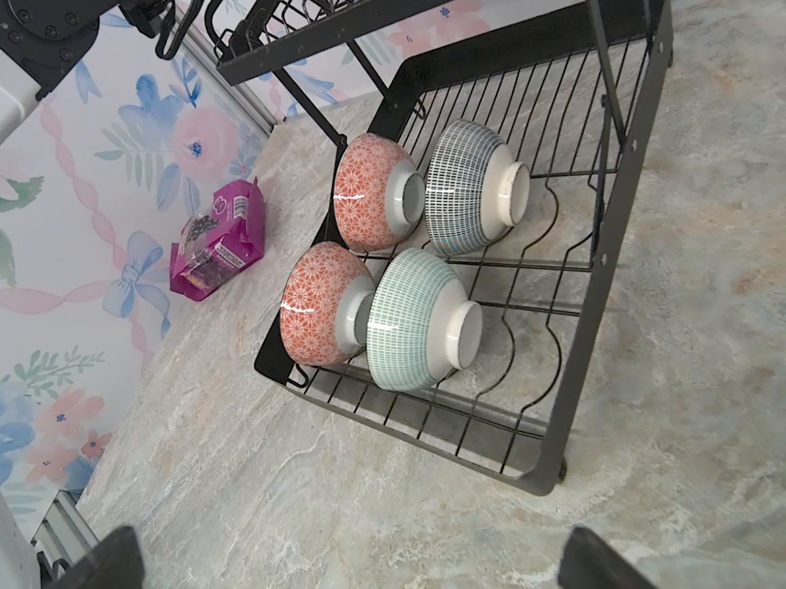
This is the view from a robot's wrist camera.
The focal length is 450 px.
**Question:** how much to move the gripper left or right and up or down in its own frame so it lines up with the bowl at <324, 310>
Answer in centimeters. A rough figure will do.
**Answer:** Move the gripper 3 centimetres left and 9 centimetres down.

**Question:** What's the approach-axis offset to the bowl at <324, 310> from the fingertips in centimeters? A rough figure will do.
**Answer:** Around 27 centimetres forward.

